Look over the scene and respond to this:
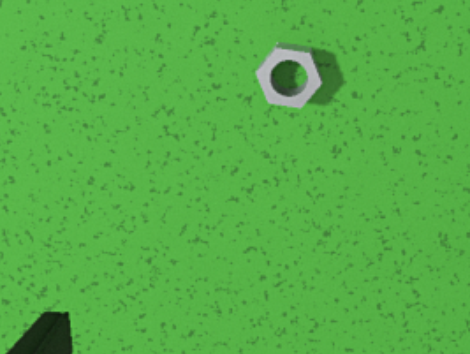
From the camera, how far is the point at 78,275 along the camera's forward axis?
0.40 m

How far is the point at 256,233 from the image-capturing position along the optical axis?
378 mm

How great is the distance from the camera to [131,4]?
13.48 inches

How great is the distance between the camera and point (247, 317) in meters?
0.40

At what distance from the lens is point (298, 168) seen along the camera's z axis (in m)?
0.36
